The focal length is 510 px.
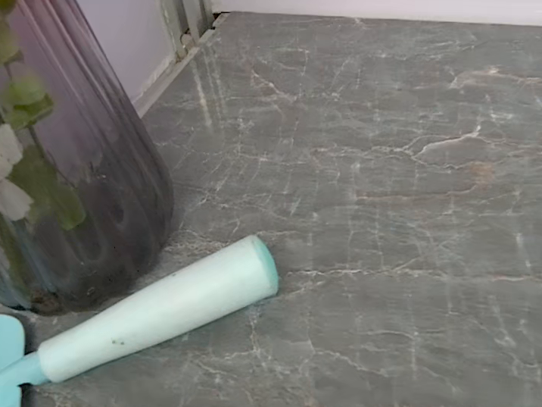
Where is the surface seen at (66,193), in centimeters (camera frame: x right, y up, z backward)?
(-9.0, 0.3, -22.7)

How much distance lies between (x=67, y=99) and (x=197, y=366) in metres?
0.120

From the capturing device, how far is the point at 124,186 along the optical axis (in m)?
0.245

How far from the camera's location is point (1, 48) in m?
0.205

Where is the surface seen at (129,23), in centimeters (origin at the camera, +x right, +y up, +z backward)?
(-11.3, 13.2, -43.1)

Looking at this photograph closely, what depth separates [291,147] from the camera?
1.027 ft

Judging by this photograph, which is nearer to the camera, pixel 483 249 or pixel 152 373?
pixel 152 373

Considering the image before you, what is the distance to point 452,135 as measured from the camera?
0.985 feet

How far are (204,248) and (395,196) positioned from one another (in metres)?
0.103

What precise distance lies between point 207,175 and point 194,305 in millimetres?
108

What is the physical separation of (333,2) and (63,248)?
0.332 m

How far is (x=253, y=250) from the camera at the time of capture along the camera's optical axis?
21.5cm

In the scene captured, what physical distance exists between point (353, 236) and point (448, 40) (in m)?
0.189

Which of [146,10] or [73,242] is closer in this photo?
[73,242]

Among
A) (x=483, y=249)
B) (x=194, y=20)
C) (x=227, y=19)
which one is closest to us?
(x=483, y=249)

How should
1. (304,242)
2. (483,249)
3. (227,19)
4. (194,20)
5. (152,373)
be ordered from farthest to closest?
1. (194,20)
2. (227,19)
3. (304,242)
4. (483,249)
5. (152,373)

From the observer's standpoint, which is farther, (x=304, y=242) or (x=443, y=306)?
(x=304, y=242)

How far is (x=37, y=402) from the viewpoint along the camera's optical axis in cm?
21.1

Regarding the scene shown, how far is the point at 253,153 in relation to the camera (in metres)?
0.315

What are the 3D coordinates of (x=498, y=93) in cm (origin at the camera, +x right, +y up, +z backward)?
(14.0, 6.1, -32.3)

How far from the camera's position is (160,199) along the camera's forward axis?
26.3 centimetres

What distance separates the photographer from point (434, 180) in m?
0.275

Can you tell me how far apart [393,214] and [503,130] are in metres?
0.090
